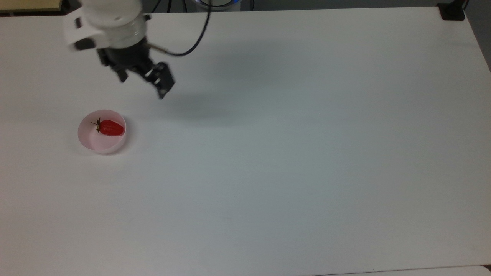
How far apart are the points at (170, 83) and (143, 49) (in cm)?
9.4
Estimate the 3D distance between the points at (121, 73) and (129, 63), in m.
0.121
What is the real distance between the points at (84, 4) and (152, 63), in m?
0.165
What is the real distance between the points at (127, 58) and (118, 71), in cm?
12.3
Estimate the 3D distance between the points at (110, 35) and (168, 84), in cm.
15.8
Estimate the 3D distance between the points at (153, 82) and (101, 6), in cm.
19.8
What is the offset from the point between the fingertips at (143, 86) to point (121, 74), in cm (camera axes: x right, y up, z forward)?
-4.1, 2.2, -1.4
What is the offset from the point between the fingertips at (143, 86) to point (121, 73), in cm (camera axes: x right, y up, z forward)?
-4.0, 2.5, -1.8
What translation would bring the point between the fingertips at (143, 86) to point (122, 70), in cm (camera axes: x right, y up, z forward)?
-3.7, 3.0, -1.7
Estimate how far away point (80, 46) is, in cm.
52.7
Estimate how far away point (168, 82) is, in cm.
65.9
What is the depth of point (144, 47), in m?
0.586
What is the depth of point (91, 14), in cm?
49.0
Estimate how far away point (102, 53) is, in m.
0.642
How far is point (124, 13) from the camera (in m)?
0.497
